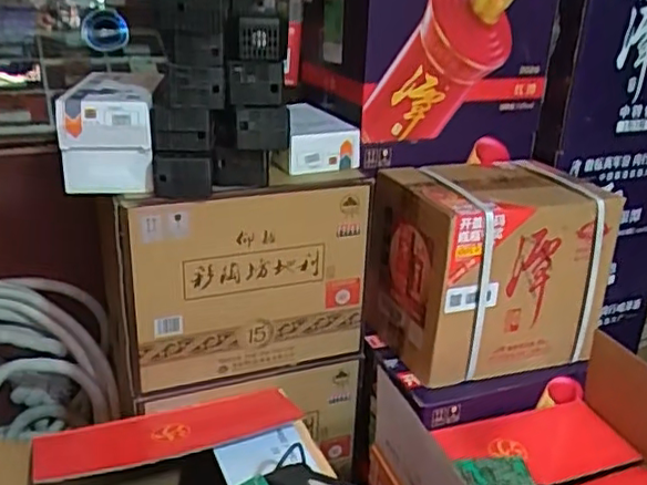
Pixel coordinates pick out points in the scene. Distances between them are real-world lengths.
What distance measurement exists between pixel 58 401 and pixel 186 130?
2.446 ft

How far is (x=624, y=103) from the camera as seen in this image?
1193 millimetres

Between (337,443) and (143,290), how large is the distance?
47.1cm

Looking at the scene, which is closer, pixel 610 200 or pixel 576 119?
pixel 610 200

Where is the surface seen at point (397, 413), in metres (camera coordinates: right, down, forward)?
(0.099, 0.230, 0.905)

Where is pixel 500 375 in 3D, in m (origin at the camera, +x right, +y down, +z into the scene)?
(0.284, 0.215, 1.084)

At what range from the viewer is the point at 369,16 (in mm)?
1042

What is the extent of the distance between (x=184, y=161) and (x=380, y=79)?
0.36 meters

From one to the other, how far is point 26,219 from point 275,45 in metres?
0.57

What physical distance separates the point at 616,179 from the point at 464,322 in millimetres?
475

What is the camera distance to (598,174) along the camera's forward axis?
48.63 inches

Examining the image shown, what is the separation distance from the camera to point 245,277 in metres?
1.02

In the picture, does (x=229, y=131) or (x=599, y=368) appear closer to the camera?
(x=229, y=131)

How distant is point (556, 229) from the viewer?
3.269ft

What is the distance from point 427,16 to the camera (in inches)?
41.70

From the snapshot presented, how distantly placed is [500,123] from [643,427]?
21.26 inches

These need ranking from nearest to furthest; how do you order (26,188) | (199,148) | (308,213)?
(199,148) < (308,213) < (26,188)

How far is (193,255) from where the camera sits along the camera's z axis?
38.17 inches

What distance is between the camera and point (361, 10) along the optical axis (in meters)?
1.05

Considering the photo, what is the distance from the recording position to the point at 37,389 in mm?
1339

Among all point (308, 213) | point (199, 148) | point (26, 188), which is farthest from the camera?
point (26, 188)

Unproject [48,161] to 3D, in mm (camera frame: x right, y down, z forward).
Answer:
(-481, -142, 1177)

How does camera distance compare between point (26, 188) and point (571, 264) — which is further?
point (26, 188)
